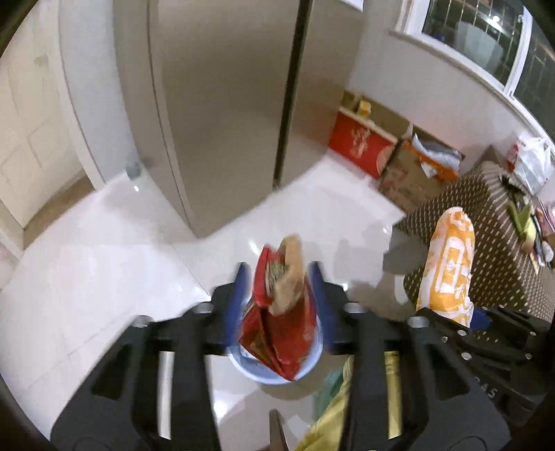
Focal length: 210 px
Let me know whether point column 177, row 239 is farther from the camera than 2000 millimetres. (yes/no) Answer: No.
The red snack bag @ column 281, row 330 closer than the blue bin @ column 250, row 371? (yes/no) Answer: Yes.
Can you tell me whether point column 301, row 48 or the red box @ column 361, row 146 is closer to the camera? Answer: Point column 301, row 48.
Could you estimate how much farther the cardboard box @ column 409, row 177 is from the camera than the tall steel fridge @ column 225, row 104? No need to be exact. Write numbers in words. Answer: Four hundred eighty-eight millimetres.
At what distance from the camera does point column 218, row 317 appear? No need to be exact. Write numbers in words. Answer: Seventy-seven millimetres.
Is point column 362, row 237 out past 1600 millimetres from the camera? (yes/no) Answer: No.
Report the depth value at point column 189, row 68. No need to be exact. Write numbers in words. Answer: Three hundred seventy millimetres.
